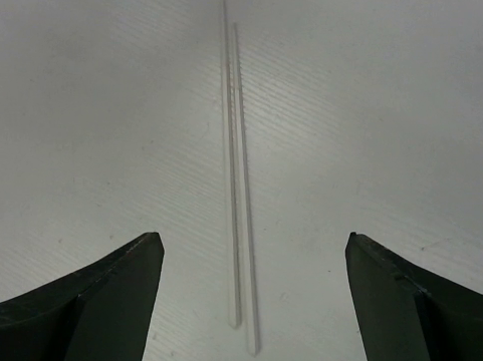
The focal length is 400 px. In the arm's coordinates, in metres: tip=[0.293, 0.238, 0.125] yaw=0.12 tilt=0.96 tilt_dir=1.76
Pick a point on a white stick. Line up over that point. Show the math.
White stick: at (247, 261)
Going straight down, the gripper lands at: (272, 236)
Offset right in the picture ≈ -0.017 m
Offset up in the picture ≈ -0.016 m
Picture right, in the arm's axes = (cos(yaw), sin(yaw)) = (cos(0.12), sin(0.12)) = (0.993, 0.120)
Picture up, in the arm's axes = (-sin(yaw), cos(yaw)) = (-0.120, 0.993)
Move = offset right * picture right + offset up * picture up = -0.017 * (0.993, 0.120) + (-0.016) * (-0.120, 0.993) = (-0.015, -0.018) m
Goal = tip + move = (0.293, 0.238) + (-0.015, -0.018) = (0.278, 0.220) m
Distance to move = sqrt((-0.015)^2 + (-0.018)^2) = 0.023 m
Already lined up (within 0.02 m)? 0.023 >= 0.02, so no
